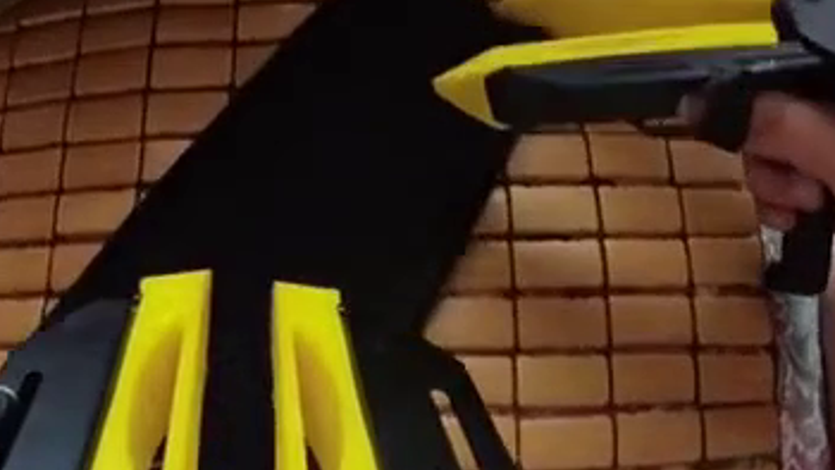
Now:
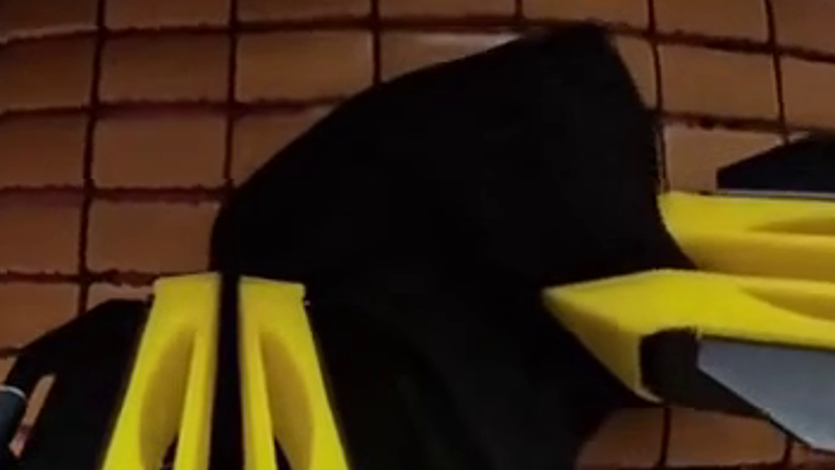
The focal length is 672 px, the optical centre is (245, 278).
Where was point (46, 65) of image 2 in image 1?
[121, 26]
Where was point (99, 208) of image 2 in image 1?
[155, 100]
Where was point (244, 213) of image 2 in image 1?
[244, 94]
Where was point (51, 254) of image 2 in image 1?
[123, 127]
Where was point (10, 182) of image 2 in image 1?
[97, 90]
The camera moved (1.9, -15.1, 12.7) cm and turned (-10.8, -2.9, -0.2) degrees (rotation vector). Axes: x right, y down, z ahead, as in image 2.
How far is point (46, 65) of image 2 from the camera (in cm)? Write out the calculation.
Match in image 1: (121, 26)
Lens distortion: too large to triangulate
Estimated depth ≈ 24.6 cm
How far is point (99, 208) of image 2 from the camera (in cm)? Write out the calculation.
Match in image 1: (155, 100)
Lens distortion: small
Without the rotation = (155, 100) rotated by (10.8, 2.9, 0.2) degrees = (185, -43)
Shift in y = -43 − 208 = -251 px
Pixels from centre = -43 − 278 = -321 px
Depth = (focal length × move down − pixels from centre × move ahead) / shift = (672 × (-15.1) − (-321) × 12.7) / (-251) = (-10147.2 − (-4076.7)) / (-251) = -6070.5 / (-251) = 24.2 cm
